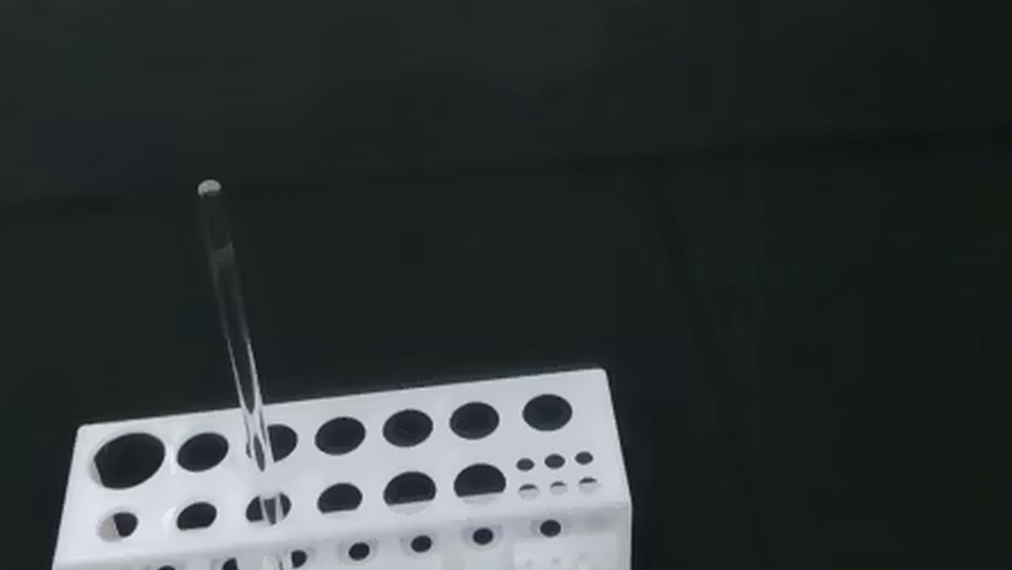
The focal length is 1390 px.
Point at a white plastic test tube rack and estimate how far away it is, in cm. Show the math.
Position in the image: (447, 505)
Edge pixels: (67, 499), (627, 499)
Apparent size = 627 − 67 = 560 px
Physical size ≈ 22.6 cm
Depth = focal length × physical size ÷ apparent size = 1390 × 22.6 ÷ 560 = 56.1 cm
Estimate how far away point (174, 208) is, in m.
0.833
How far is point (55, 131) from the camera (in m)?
0.892
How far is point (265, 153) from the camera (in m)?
0.873
